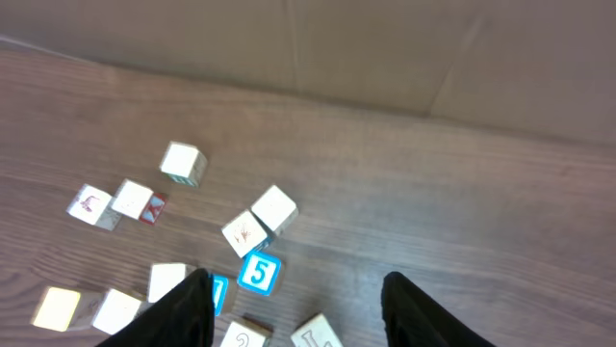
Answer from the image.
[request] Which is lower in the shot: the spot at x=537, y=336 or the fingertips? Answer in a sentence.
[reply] The spot at x=537, y=336 is lower in the shot.
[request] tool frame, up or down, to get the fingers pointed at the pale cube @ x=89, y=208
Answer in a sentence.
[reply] In the tool frame, the vertical direction toward the pale cube @ x=89, y=208 is down.
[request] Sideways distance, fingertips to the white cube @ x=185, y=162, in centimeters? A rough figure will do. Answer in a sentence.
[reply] Seen from the wrist camera, the white cube @ x=185, y=162 is offset from the fingertips by 12 centimeters left.
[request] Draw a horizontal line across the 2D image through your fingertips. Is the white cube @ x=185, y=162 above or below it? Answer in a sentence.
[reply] The white cube @ x=185, y=162 appears above the fingertips in the 2D image.
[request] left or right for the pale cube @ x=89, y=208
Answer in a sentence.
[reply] Compared with the jaws, the pale cube @ x=89, y=208 is off to the left.
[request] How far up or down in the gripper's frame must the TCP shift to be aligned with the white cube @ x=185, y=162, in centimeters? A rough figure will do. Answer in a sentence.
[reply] For the arm to point straight at the white cube @ x=185, y=162, its up/down shift in the tool frame is 5 centimeters down.
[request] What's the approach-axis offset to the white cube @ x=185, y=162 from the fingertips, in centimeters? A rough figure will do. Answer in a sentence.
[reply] Ignoring sideways offset, the white cube @ x=185, y=162 is ahead of the fingertips along the gripper's pointing direction by 21 centimeters.
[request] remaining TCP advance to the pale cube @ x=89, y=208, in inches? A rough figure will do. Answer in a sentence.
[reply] The along-axis distance from the fingertips to the pale cube @ x=89, y=208 works out to 7 inches.
